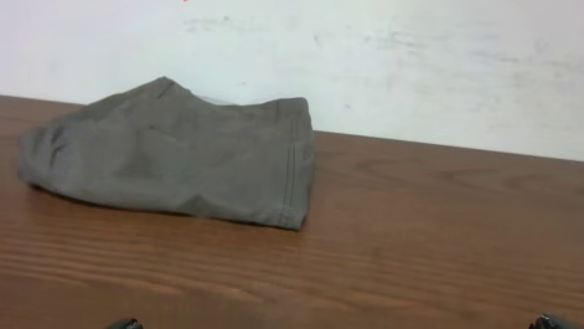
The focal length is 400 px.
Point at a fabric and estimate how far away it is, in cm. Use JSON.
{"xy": [163, 152], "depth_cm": 43.3}
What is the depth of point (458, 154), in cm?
60.4
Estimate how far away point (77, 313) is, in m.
0.282
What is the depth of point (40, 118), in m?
0.532
